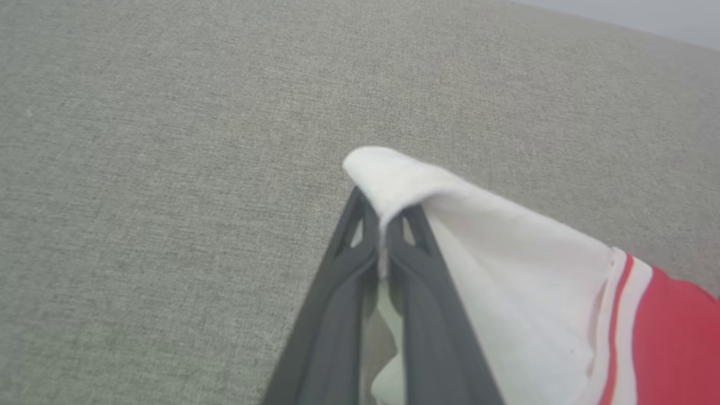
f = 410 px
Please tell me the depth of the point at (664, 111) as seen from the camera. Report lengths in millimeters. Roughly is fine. roughly 275 mm
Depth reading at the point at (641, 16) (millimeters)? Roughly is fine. roughly 539 mm
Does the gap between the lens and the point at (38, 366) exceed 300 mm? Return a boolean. false
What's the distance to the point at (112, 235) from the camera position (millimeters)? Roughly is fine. roughly 184 mm
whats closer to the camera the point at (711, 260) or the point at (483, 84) the point at (711, 260)
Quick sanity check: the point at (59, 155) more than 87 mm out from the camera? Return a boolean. true
